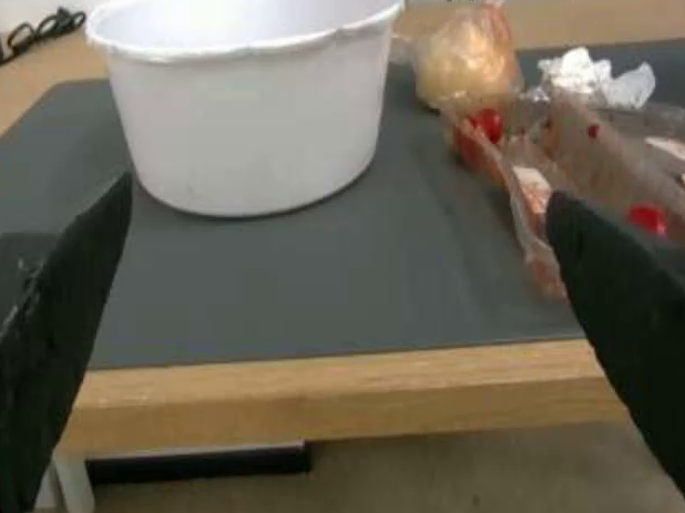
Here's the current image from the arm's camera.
Q1. Measure the surface at (170, 228) to the surface at (295, 21), straight line.
(A) 5.7in
(B) 11.8in
(C) 8.2in
A1. (C)

Q2. How far is the surface at (236, 483) away from the surface at (560, 488)?
(A) 81.7in
(B) 56.6in
(C) 27.2in
(D) 39.2in
A2. (C)

Q3. From where this photo was taken, how far away is the surface at (316, 303)?
(A) 11.2in
(B) 5.5in
A3. (A)

Q4. What's the z-distance of the surface at (520, 80) from the camera?
(A) 74.9in
(B) 37.0in
(C) 151.3in
(D) 18.3in
A4. (D)

Q5. Is it the surface at (295, 21) or the surface at (170, 228) that's closer to the camera?
(A) the surface at (170, 228)
(B) the surface at (295, 21)
A5. (A)

Q6. What's the depth of the surface at (236, 483) in this frame?
(A) 69.0in
(B) 100.5in
(C) 146.5in
(D) 47.3in
A6. (D)

